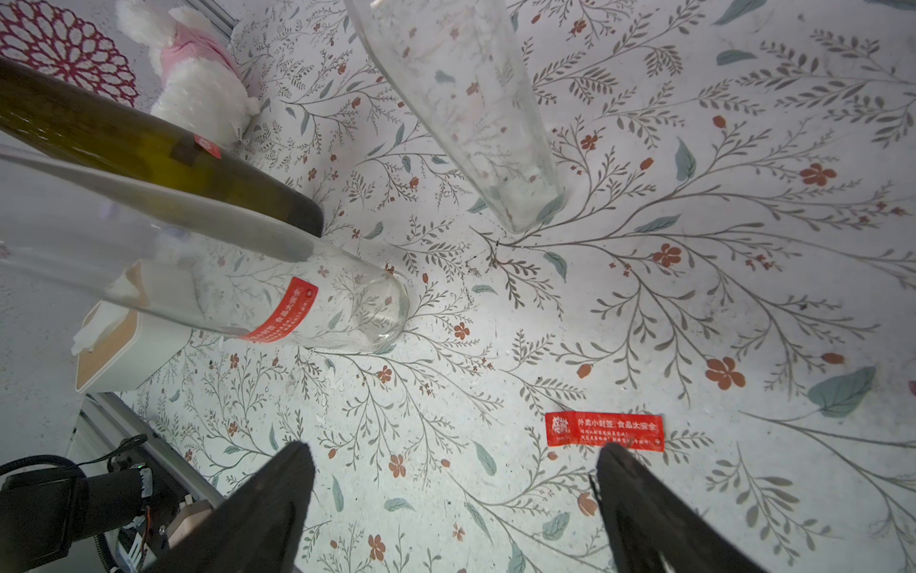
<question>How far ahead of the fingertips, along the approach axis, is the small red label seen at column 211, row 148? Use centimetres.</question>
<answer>Around 25.0 centimetres forward.</answer>
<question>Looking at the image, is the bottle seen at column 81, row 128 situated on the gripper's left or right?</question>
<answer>Left, as far as I can tell.</answer>
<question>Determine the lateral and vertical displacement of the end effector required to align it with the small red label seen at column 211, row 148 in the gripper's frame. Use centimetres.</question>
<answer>It's 22.6 centimetres to the left and 5.8 centimetres up.</answer>
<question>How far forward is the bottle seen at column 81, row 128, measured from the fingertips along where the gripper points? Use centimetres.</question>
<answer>18.7 centimetres from the fingertips.</answer>
